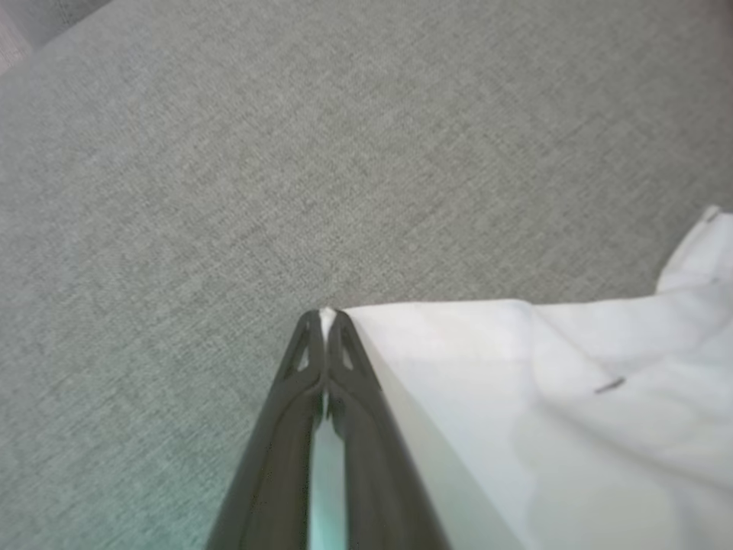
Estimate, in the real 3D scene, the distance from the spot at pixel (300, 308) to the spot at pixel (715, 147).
About 5.4 inches apart.

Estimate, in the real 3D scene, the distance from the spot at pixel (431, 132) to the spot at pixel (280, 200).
About 2.0 inches apart.

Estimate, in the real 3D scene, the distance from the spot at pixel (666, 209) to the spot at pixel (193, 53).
About 6.2 inches apart.

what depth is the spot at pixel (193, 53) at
Maybe 4.9 inches.

